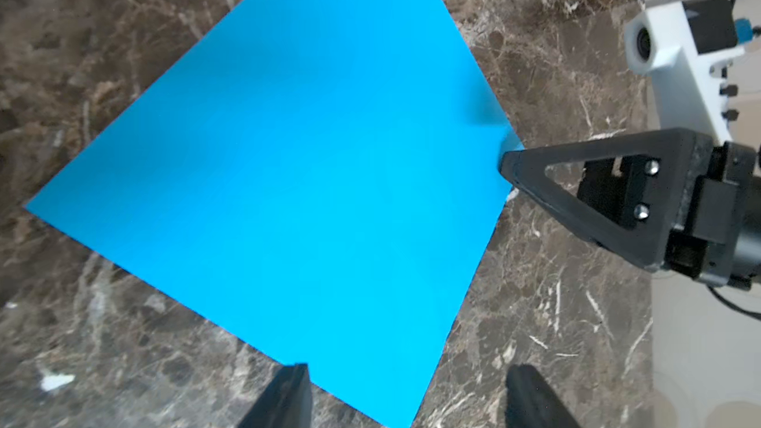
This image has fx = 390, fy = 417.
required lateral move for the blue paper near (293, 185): Left.
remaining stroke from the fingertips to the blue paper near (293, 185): 8.1 cm.
